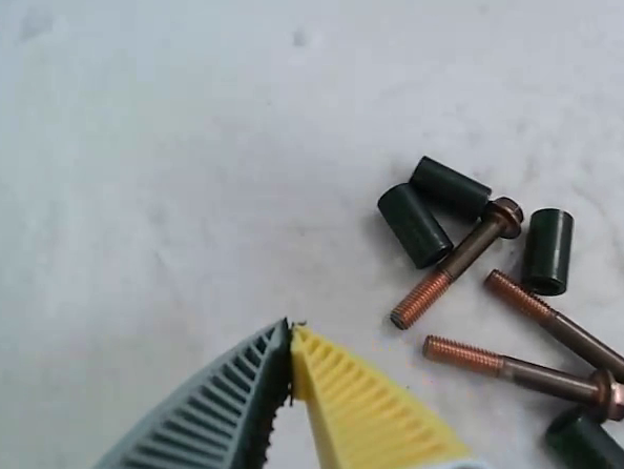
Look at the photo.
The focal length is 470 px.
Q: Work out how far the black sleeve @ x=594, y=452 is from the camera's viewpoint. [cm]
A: ~17.0 cm
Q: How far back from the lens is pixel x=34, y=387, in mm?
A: ~200 mm
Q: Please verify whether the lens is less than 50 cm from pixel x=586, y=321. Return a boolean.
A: true
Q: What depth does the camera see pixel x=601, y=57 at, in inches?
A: ~10.0 in
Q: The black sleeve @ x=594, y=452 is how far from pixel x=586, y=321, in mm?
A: ~52 mm
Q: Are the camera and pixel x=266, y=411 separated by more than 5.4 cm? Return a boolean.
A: true
